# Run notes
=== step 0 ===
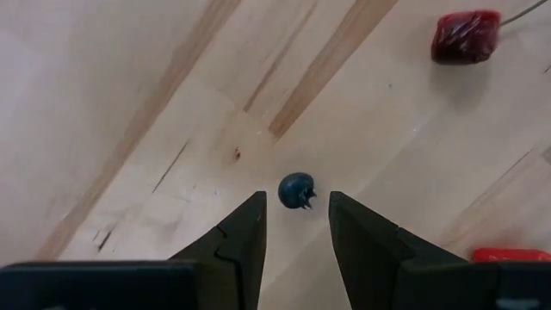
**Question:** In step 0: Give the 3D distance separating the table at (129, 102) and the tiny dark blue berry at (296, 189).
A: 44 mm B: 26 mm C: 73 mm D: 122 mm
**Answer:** C: 73 mm

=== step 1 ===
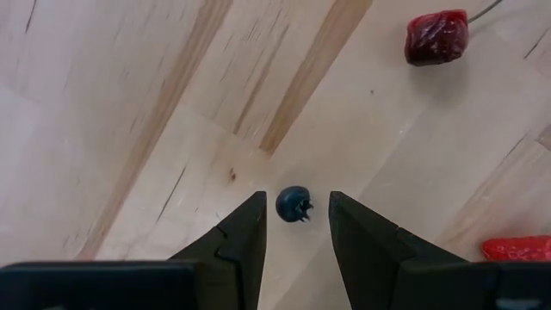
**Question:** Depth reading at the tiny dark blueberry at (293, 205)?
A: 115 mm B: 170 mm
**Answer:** A: 115 mm

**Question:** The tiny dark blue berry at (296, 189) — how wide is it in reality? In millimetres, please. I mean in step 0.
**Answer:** 15 mm.

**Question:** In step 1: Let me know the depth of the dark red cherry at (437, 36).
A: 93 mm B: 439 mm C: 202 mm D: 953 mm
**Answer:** A: 93 mm

